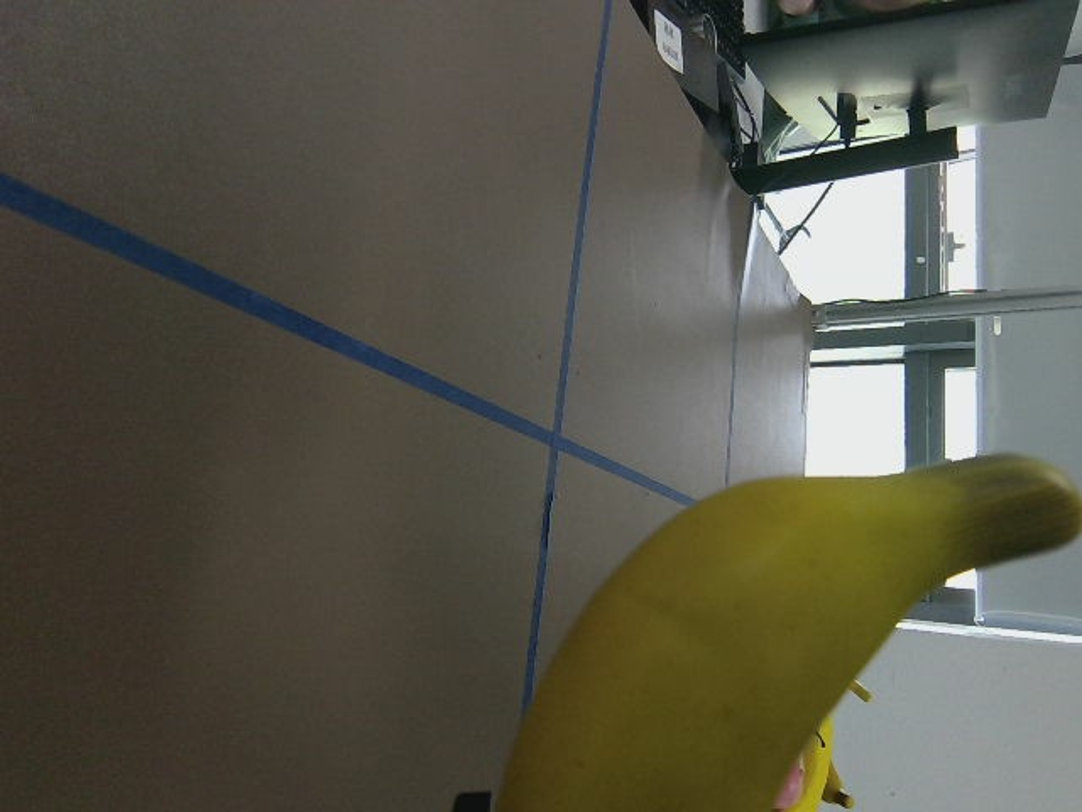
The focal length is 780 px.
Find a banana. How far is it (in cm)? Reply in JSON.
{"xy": [697, 672], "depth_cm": 15.2}
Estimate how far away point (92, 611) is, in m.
0.273
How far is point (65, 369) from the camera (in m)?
0.267
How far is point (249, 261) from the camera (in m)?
0.333
